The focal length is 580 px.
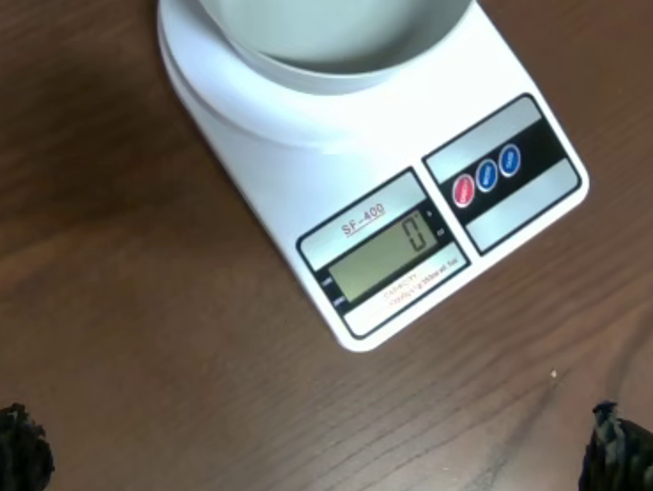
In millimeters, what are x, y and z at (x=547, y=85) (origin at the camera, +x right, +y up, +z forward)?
(120, 86, 313)

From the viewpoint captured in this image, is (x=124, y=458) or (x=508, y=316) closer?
(x=124, y=458)

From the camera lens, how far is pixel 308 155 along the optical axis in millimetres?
267

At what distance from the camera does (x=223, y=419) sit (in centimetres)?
26.8

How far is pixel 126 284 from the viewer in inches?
10.71

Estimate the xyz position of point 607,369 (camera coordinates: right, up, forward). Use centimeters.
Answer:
(14.3, -6.3, 29.3)

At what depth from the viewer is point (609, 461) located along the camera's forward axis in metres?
0.09

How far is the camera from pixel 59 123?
0.28 m

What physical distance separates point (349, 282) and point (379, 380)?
52 mm

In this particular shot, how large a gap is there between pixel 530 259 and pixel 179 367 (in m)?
0.18

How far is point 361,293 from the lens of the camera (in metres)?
0.27

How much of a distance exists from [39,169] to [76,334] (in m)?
0.08

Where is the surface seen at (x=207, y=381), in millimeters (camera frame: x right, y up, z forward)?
(-56, -64, 270)

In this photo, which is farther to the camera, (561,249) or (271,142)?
(561,249)

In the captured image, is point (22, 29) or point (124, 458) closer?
point (124, 458)

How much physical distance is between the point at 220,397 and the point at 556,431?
0.17 meters

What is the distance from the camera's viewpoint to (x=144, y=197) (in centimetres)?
27.9

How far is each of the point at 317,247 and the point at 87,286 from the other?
111 millimetres

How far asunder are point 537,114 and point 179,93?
0.17m

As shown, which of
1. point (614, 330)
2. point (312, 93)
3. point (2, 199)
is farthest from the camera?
point (614, 330)

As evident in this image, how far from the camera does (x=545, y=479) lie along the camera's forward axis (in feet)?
0.92

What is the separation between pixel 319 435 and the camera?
0.27 m

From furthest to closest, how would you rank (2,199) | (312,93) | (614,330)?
(614,330) → (2,199) → (312,93)
